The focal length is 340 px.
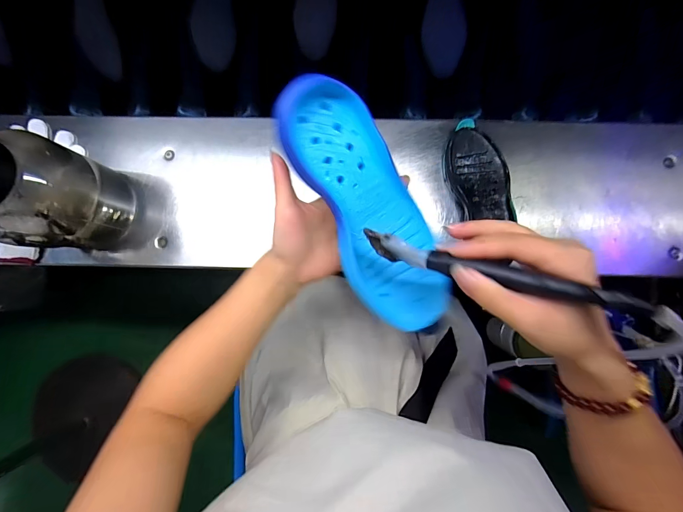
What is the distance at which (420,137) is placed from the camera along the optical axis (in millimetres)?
520

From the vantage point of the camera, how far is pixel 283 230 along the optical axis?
306 mm

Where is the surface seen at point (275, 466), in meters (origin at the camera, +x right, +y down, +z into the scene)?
(-0.048, 0.151, 0.241)

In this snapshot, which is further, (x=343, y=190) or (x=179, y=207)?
(x=179, y=207)

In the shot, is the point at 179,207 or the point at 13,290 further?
the point at 13,290

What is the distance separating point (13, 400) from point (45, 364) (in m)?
0.138

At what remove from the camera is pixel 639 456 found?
255 millimetres

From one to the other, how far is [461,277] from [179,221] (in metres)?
0.449

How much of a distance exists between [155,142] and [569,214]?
0.647 meters

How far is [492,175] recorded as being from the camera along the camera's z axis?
500 millimetres

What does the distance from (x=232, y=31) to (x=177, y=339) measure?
52.5 cm

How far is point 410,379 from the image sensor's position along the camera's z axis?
1.203 feet

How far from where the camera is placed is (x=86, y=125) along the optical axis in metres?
0.536

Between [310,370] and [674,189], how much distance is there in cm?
62.4

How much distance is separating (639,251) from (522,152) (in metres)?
0.234

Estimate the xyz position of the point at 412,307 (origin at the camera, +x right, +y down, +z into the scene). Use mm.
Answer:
(67, 48, 314)

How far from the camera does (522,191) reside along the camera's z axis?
516mm

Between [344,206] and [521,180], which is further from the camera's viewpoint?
[521,180]

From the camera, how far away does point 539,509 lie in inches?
7.70

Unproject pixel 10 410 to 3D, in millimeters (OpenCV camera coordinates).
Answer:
(-1164, 545, 1179)

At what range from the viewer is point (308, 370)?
1.378 ft

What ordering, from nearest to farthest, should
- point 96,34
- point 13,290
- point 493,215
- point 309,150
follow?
1. point 309,150
2. point 493,215
3. point 96,34
4. point 13,290

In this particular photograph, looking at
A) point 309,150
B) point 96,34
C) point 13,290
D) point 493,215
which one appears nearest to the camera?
point 309,150
